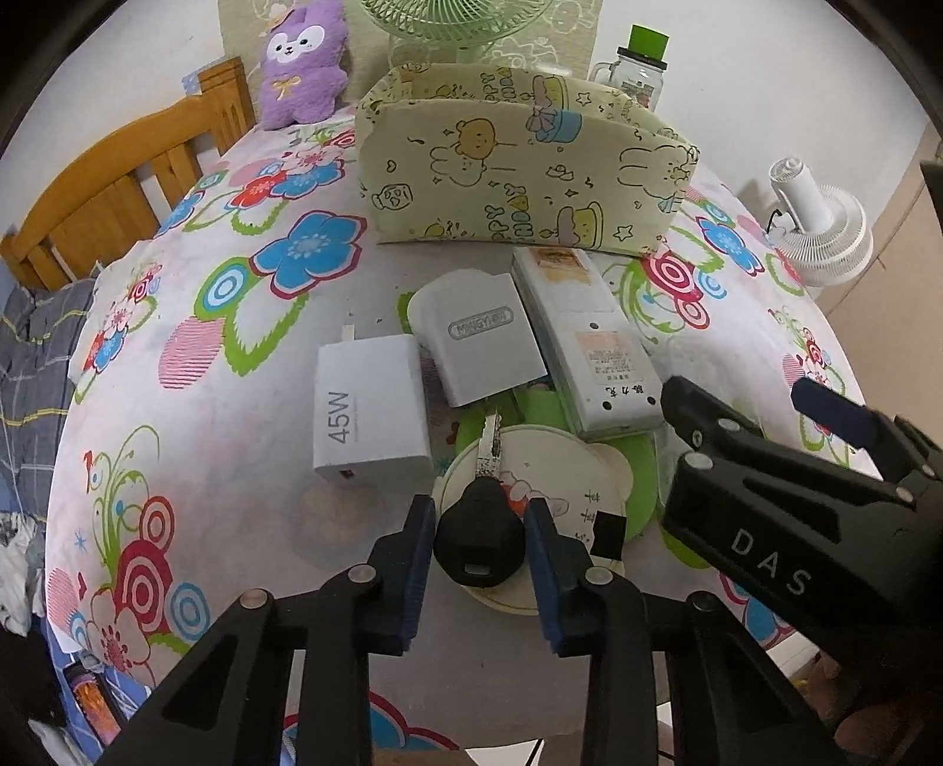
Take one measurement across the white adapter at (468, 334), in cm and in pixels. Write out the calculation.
Physical size ≈ 4.2 cm
Edge pixels: (427, 349), (526, 313)
Size in the image = √((526 - 427)² + (349 - 313)²) = 105 px
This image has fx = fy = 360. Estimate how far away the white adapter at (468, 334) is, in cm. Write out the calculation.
Distance from the camera = focal length · physical size / size in the image = 360 · 4.2 / 105 = 14.4 cm
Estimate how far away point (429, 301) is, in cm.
13.8
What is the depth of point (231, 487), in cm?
14.0
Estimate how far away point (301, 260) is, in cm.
20.6
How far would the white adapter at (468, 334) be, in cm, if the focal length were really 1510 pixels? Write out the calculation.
Distance from the camera = focal length · physical size / size in the image = 1510 · 4.2 / 105 = 60.4 cm
